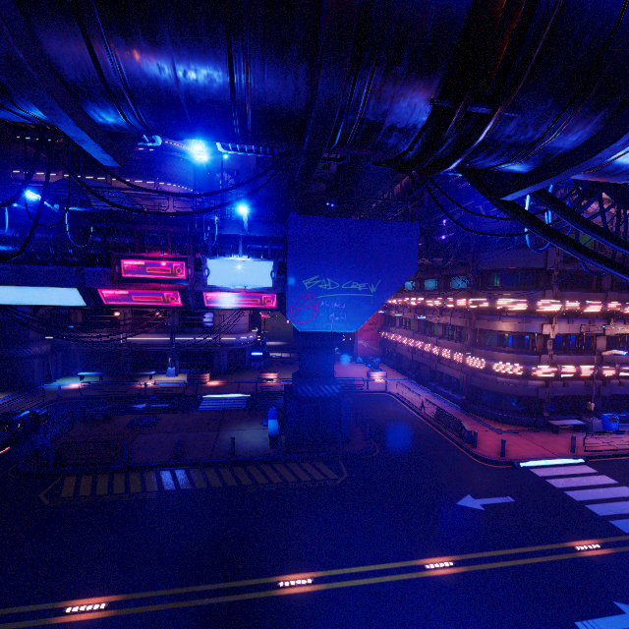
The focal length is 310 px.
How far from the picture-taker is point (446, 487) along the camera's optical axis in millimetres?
15805

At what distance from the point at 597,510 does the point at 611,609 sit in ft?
19.6

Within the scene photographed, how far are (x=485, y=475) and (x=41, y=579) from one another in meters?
19.4

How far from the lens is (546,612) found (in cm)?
956

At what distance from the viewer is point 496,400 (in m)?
24.8

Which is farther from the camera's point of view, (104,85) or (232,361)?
(232,361)

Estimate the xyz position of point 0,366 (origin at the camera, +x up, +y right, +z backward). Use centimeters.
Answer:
(-474, -2885, -2889)

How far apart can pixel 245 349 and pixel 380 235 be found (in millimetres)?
26796

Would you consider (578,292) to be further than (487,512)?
Yes

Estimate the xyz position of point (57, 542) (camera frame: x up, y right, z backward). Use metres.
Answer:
(-8.51, -9.61, -11.76)

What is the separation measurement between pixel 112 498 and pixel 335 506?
399 inches

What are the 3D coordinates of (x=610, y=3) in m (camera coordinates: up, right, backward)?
(1.71, 1.63, -1.73)

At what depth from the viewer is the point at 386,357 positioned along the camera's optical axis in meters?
45.0

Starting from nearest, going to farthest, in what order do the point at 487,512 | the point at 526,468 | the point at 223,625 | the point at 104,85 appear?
the point at 104,85
the point at 223,625
the point at 487,512
the point at 526,468

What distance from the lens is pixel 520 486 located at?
16141mm

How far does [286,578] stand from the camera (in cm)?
1049

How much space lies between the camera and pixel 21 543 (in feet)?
38.3

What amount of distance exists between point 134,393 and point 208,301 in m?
17.8

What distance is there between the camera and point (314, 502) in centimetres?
1440

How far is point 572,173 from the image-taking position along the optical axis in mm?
2406

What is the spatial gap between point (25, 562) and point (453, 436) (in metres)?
22.1

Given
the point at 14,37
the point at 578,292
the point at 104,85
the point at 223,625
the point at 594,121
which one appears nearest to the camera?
the point at 14,37

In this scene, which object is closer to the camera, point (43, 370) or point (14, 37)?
point (14, 37)
